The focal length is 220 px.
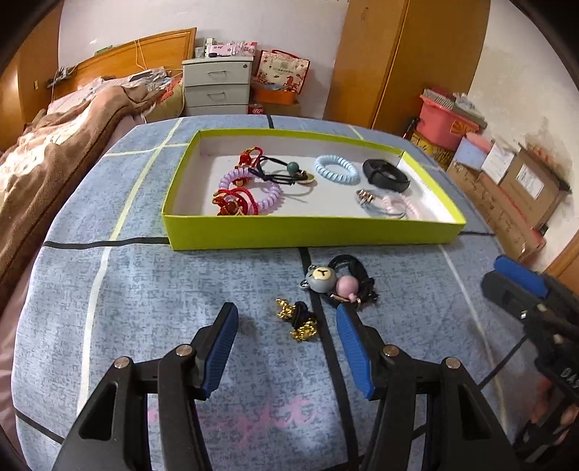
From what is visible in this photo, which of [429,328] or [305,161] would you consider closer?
[429,328]

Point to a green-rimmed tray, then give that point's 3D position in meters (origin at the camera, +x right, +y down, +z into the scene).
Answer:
(311, 232), at (0.017, -0.012, 0.151)

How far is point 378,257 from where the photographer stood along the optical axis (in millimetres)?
171

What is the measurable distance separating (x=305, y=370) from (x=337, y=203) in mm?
149

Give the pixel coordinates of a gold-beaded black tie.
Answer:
(299, 319)

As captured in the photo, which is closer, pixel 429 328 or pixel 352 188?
pixel 429 328

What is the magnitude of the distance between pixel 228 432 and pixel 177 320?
7.1 centimetres

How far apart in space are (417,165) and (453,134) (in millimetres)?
894

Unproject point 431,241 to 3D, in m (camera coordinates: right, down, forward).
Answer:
(0.145, -0.008, 0.188)

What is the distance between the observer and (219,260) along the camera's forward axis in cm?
14.8

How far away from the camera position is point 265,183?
0.208 meters

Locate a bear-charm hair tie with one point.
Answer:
(335, 281)

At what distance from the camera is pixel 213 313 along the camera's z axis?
0.410ft

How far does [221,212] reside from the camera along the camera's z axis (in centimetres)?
15.9

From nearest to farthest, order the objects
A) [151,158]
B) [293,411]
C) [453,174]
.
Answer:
[293,411], [151,158], [453,174]

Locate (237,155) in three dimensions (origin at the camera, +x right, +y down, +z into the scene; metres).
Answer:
(-0.057, -0.110, 0.240)

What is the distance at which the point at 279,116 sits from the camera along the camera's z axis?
13.50 inches

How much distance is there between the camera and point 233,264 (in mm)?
149

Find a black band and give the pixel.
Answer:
(385,175)

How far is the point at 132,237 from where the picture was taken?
147mm

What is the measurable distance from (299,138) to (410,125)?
39.61 inches
